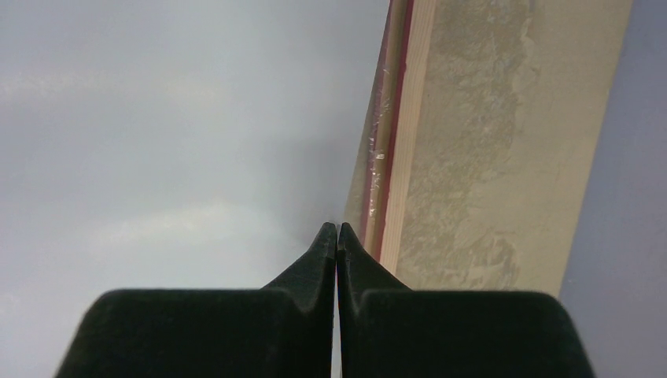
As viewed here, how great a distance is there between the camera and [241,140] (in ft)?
0.570

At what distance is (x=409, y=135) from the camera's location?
203 millimetres

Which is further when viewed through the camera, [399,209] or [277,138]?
[399,209]

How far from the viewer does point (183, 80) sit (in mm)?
157

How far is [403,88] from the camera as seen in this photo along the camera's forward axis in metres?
0.192

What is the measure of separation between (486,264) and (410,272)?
80 millimetres

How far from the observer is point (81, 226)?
0.531 ft

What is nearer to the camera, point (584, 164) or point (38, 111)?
point (38, 111)

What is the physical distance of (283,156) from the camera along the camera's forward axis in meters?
0.184

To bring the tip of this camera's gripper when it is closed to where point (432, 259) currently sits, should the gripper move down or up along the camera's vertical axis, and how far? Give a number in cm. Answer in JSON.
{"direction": "down", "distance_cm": 3.6}

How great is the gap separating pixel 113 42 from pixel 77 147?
1.93 inches

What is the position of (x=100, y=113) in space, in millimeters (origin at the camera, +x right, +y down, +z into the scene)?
(-107, -36, 150)

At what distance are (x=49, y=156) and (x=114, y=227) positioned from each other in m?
0.041

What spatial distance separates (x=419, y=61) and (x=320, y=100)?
60 mm

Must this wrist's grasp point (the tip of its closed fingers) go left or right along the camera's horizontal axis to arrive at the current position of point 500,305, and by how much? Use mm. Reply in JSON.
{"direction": "right", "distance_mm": 17}

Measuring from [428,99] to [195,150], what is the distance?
0.146 meters

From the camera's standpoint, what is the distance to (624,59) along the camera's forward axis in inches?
11.26

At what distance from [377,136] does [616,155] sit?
261mm

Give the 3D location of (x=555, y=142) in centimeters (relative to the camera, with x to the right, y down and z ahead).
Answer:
(18.2, -4.4, 28.5)

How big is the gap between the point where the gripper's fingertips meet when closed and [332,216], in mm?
50

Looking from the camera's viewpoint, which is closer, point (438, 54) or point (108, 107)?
point (108, 107)

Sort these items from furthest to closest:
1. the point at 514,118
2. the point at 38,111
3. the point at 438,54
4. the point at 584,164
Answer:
the point at 584,164
the point at 514,118
the point at 438,54
the point at 38,111

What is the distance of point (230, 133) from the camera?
171 millimetres

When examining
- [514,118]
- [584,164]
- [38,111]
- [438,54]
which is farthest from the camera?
[584,164]

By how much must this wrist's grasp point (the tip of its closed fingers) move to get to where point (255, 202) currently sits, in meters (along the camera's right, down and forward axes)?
(-0.044, -0.011, 0.036)

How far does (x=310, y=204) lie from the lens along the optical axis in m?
0.195

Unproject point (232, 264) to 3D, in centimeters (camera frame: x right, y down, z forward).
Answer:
(-6.1, 4.0, 19.5)
